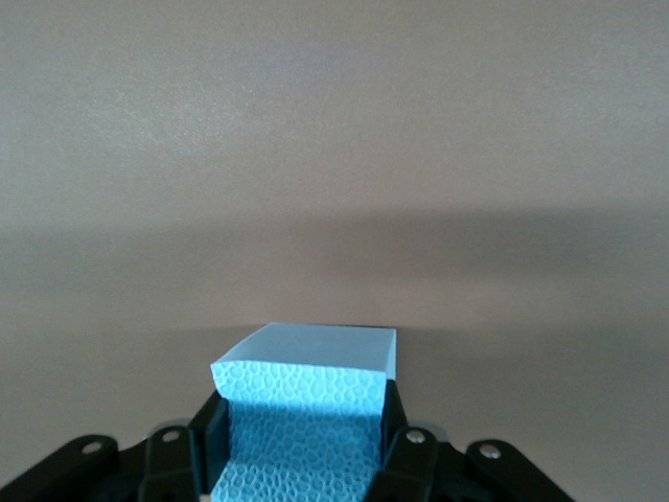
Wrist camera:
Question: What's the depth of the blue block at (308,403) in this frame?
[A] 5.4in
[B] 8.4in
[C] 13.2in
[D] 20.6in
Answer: [A] 5.4in

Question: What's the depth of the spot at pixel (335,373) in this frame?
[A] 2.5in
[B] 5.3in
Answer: [B] 5.3in

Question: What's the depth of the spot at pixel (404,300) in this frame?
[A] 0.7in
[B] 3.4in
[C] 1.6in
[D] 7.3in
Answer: [D] 7.3in

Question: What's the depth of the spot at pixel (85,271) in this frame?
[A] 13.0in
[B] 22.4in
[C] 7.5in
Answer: [C] 7.5in

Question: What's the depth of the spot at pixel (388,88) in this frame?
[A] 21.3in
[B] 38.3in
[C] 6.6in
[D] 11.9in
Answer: [C] 6.6in

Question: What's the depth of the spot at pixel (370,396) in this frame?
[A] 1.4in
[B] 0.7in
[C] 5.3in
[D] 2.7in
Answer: [C] 5.3in

